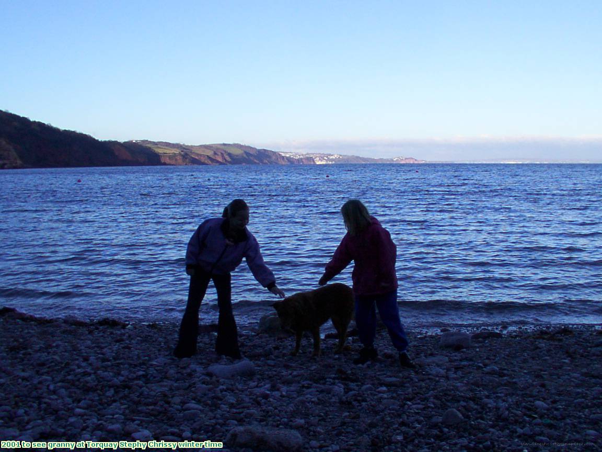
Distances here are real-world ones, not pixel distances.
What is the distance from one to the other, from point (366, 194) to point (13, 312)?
39515 millimetres

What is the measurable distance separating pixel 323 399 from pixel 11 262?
14.2 m

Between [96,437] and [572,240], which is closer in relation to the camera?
[96,437]

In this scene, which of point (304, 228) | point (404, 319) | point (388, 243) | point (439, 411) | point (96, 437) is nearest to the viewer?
point (96, 437)

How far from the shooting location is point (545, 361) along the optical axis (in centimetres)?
700

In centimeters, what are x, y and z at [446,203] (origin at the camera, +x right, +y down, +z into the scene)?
(1001, -157, 3650)

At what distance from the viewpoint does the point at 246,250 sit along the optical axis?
668cm

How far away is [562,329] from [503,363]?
2.70 metres

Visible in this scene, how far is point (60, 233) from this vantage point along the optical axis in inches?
895

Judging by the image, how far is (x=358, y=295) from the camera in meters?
6.56

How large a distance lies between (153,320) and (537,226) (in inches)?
725

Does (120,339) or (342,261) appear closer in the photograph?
(342,261)

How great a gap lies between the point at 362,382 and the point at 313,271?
840 cm

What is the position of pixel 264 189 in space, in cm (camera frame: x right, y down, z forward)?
(-397, -402, 5772)

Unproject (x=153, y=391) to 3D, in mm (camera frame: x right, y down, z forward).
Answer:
(-1535, 1720, 5496)

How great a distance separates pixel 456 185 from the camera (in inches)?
2356

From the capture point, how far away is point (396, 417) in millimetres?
4926

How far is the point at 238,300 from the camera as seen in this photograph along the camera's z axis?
37.9 feet

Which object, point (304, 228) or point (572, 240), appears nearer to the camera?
point (572, 240)

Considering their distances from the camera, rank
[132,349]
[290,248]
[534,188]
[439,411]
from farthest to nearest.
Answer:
[534,188]
[290,248]
[132,349]
[439,411]

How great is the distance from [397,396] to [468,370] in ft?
4.86

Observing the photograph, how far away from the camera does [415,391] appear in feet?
18.5

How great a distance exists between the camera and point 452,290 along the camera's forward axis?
12.2 m
